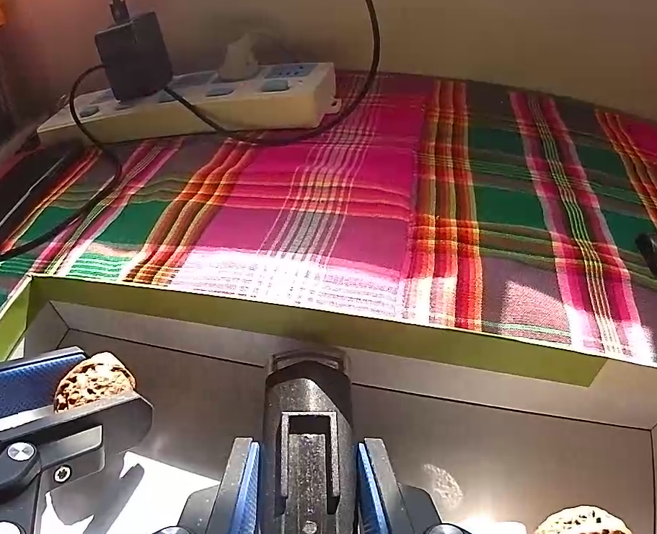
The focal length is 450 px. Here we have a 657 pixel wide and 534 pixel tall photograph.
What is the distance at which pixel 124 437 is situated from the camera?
116 millimetres

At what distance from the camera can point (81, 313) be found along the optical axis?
0.158 m

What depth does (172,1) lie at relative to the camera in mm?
350

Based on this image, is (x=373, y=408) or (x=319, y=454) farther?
(x=373, y=408)

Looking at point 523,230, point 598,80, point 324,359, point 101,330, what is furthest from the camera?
point 598,80

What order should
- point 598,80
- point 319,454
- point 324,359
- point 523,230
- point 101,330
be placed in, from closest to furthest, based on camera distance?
1. point 319,454
2. point 324,359
3. point 101,330
4. point 523,230
5. point 598,80

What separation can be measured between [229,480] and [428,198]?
174mm

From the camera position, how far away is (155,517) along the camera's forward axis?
113 mm

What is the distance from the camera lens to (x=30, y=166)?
302 millimetres

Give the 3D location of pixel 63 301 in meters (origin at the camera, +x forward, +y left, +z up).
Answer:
(0.156, 0.107, -0.011)

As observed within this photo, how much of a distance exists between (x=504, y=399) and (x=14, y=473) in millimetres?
136

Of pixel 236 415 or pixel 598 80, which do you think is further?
pixel 598 80

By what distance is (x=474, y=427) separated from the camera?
5.03 inches

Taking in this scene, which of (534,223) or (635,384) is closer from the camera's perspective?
(635,384)

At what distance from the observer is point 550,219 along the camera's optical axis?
8.22 inches

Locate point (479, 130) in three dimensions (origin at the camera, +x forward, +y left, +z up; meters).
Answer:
(0.281, -0.102, 0.095)

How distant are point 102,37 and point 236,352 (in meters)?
0.292

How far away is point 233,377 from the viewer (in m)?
0.148

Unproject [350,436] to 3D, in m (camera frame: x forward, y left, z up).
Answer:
(0.111, -0.006, -0.044)

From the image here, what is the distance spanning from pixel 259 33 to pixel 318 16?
56 millimetres

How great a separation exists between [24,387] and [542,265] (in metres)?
0.211

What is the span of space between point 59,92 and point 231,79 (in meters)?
0.278

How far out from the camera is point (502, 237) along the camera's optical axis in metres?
0.199
